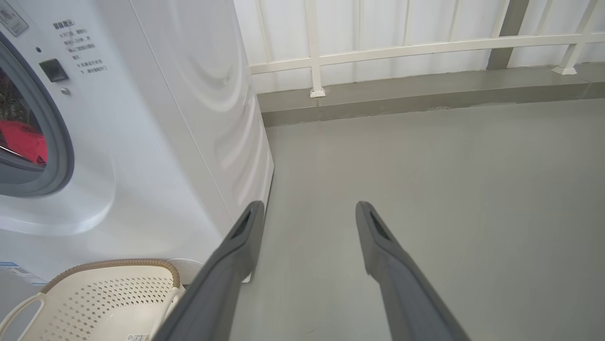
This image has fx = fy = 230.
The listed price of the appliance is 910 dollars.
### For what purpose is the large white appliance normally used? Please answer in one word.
Laundry

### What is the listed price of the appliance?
910 dollars

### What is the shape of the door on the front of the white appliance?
Round

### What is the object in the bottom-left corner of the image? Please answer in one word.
Basket

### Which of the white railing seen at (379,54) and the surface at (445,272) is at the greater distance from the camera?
The white railing seen at (379,54).

